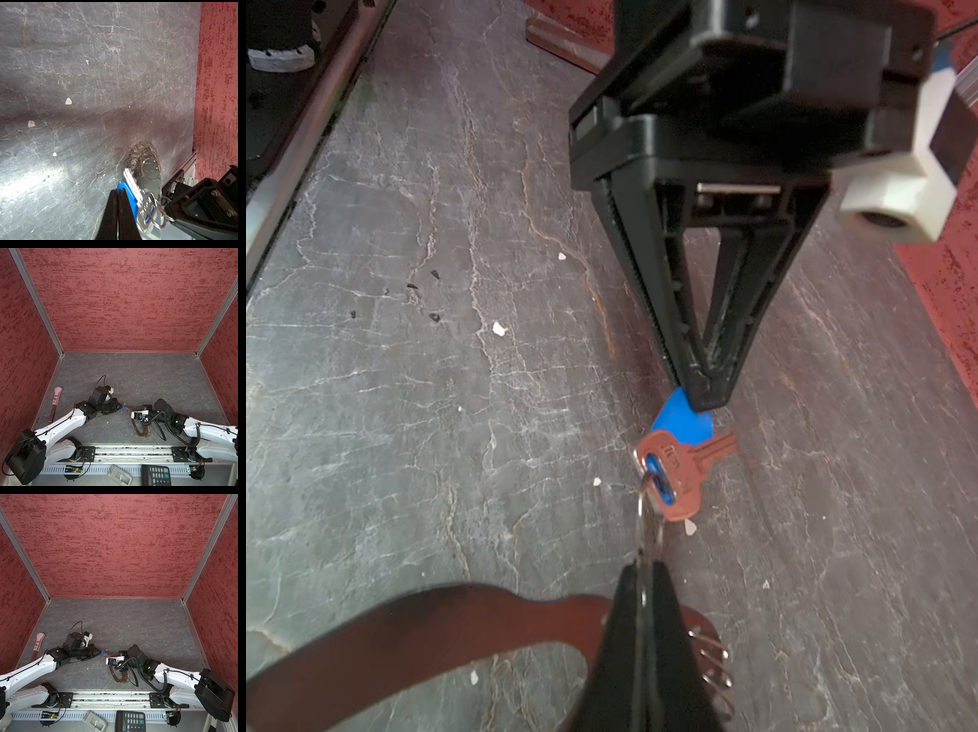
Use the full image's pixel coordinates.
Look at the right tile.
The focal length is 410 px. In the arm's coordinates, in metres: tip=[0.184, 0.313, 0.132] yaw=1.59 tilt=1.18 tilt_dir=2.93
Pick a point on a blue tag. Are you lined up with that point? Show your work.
Blue tag: at (675, 418)
Where the gripper would land if it went straight down: (509, 639)
Offset right in the image ≈ 0.025 m
Offset up in the image ≈ 0.060 m
Image right, in the arm's axes = (cos(yaw), sin(yaw)) = (cos(1.59), sin(1.59)) = (-0.019, 1.000)
Image up, in the arm's axes = (-sin(yaw), cos(yaw)) = (-1.000, -0.019)
Move = offset right · image right + offset up · image up = 0.025 · (-0.019, 1.000) + 0.060 · (-1.000, -0.019) = (-0.060, 0.024) m
Goal = tip + move = (0.184, 0.313) + (-0.060, 0.024) = (0.124, 0.337) m
Distance to move = √((-0.060)² + 0.024²) = 0.065 m
Lined up (within 0.02 m)? 0.065 ≥ 0.02, so no
